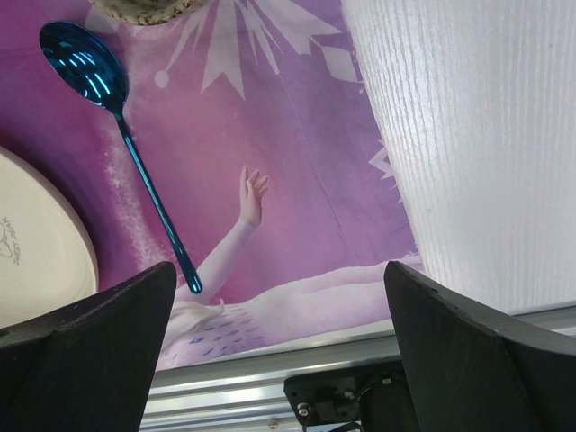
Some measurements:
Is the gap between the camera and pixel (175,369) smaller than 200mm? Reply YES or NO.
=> NO
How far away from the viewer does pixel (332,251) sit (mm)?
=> 265mm
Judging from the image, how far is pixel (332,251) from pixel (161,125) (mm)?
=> 148mm
